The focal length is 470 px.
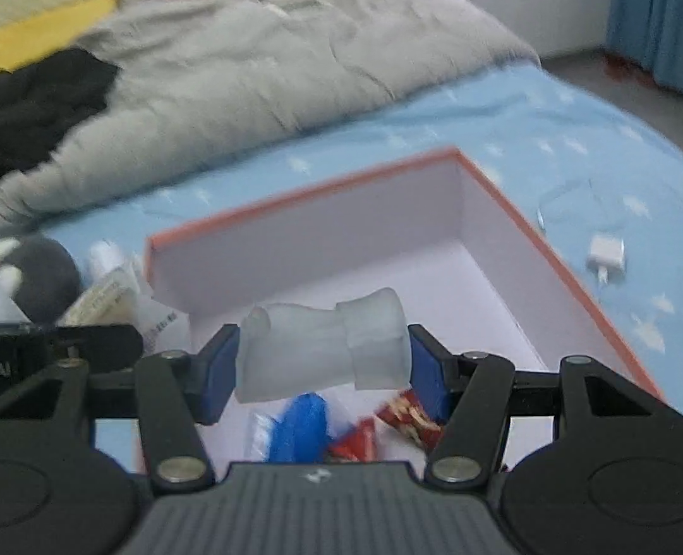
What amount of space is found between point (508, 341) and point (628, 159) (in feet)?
1.178

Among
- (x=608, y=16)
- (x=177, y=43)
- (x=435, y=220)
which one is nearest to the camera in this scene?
(x=435, y=220)

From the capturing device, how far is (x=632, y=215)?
1.584 feet

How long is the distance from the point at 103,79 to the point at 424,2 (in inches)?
27.90

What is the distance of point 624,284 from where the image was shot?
16.53 inches

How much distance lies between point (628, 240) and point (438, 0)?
741 millimetres

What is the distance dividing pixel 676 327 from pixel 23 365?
0.492m

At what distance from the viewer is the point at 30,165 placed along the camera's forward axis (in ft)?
1.941

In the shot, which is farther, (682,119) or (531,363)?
(682,119)

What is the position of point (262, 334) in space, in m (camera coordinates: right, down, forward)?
(-0.023, 0.017, 0.137)

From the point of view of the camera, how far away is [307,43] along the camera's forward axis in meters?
0.797

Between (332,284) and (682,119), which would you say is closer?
(332,284)

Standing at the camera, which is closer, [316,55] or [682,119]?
[316,55]

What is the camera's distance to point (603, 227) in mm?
478

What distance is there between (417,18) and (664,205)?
63.4 centimetres

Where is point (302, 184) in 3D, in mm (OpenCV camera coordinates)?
(-51, -120, 602)

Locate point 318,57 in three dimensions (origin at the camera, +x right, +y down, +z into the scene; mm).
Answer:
(-38, -370, 732)

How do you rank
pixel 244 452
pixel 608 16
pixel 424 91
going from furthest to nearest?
pixel 608 16, pixel 424 91, pixel 244 452

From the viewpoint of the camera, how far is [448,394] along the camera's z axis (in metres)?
0.098

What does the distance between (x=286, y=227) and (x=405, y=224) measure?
0.120 meters

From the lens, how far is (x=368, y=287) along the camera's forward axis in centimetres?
47.5

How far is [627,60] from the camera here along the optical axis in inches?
70.70

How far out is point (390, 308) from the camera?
14.2 cm
